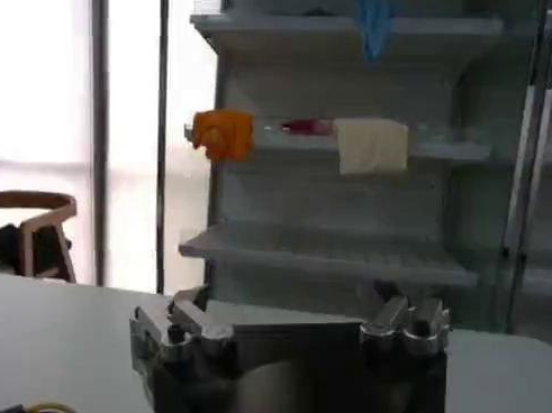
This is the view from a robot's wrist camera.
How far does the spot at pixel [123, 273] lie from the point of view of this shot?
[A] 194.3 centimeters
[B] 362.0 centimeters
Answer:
A
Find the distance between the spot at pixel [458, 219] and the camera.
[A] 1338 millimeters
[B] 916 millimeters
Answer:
A
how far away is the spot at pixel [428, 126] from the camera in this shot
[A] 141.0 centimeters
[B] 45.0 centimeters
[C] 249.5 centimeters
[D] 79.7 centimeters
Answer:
A
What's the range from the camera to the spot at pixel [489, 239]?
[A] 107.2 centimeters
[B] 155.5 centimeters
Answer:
A
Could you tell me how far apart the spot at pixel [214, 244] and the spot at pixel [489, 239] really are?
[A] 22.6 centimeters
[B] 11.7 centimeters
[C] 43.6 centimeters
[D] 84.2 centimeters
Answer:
D
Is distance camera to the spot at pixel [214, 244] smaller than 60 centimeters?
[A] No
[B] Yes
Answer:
A
